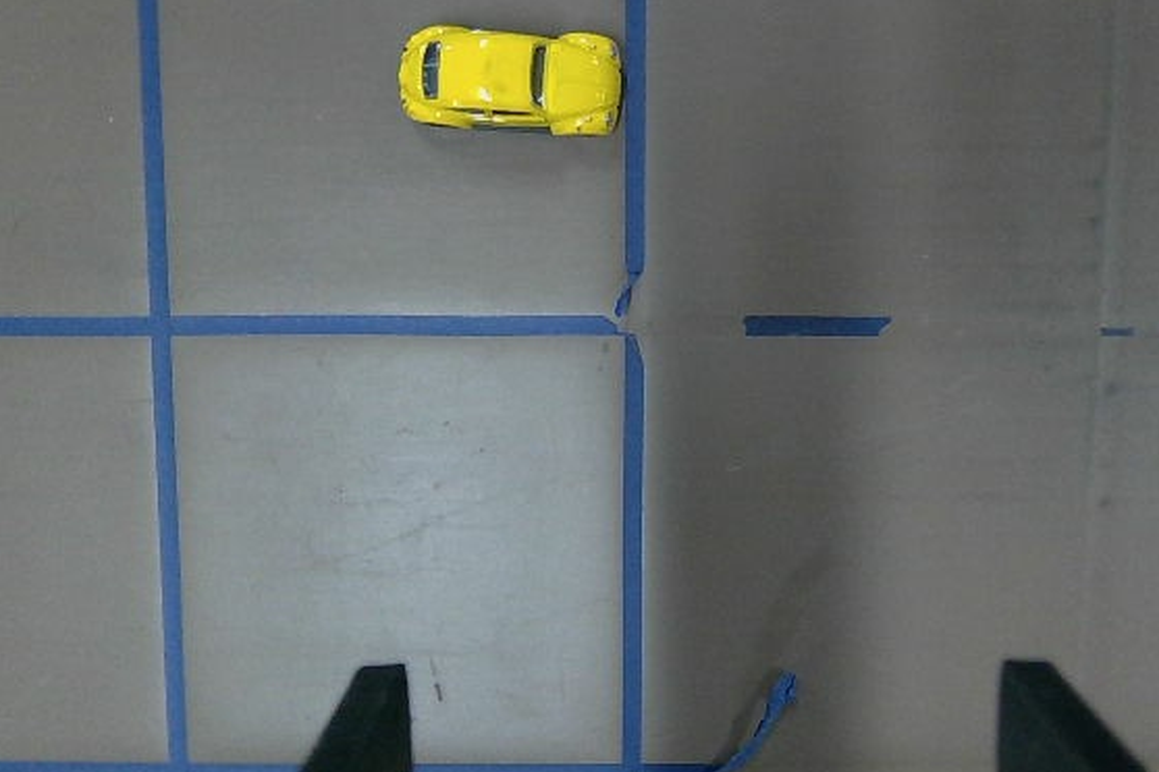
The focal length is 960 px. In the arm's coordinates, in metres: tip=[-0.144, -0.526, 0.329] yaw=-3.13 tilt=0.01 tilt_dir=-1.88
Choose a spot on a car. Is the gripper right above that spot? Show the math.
Car: at (466, 77)
Where the gripper would land: (656, 375)
Gap right in the image ≈ -0.087 m
Gap up in the image ≈ 0.145 m
Image right, in the arm's axes = (cos(yaw), sin(yaw)) = (cos(-3.13), sin(-3.13)) = (-1.000, -0.012)
Image up, in the arm's axes = (-sin(yaw), cos(yaw)) = (0.012, -1.000)
Move = gap right * image right + gap up * image up = -0.087 * (-1.000, -0.012) + 0.145 * (0.012, -1.000) = (0.089, -0.144) m
Target = tip + move = (-0.144, -0.526) + (0.089, -0.144) = (-0.055, -0.670) m
Length of the move = sqrt(0.089^2 + (-0.144)^2) = 0.169 m
Lined up (within 0.02 m)? 0.169 >= 0.02, so no
